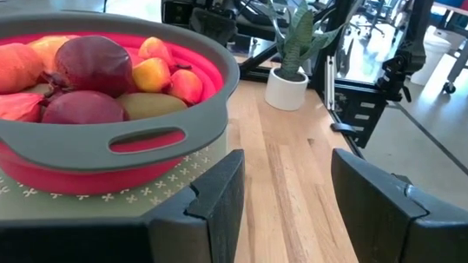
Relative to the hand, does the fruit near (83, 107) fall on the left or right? Left.
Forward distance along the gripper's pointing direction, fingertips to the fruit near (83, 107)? 2 inches.
